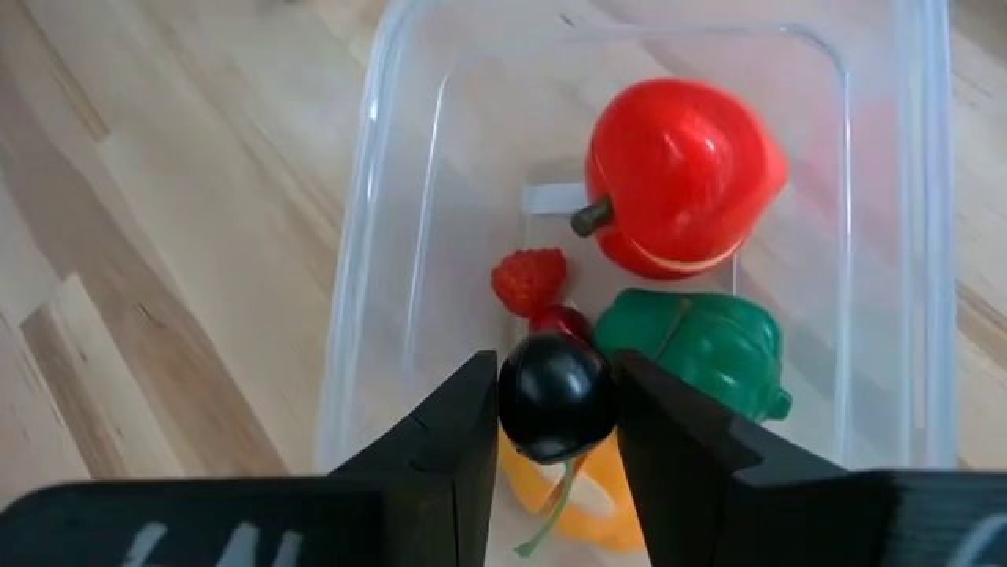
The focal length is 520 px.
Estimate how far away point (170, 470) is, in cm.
22.9
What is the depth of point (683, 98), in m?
0.138
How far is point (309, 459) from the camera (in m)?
0.213
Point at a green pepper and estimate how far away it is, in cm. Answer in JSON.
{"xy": [704, 333], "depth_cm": 13.9}
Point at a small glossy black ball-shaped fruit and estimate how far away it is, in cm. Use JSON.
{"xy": [557, 385], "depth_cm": 9.3}
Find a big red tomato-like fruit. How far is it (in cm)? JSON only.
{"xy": [686, 163], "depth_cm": 13.6}
